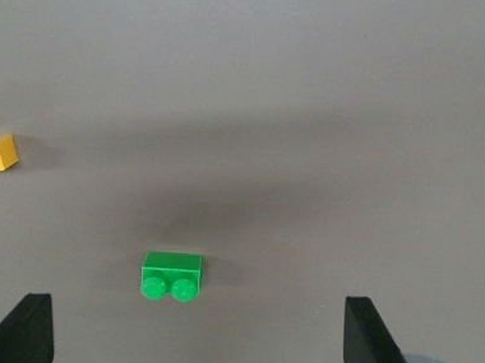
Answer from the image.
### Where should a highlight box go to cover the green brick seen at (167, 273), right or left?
left

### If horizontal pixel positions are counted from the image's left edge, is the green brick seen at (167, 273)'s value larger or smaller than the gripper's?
smaller

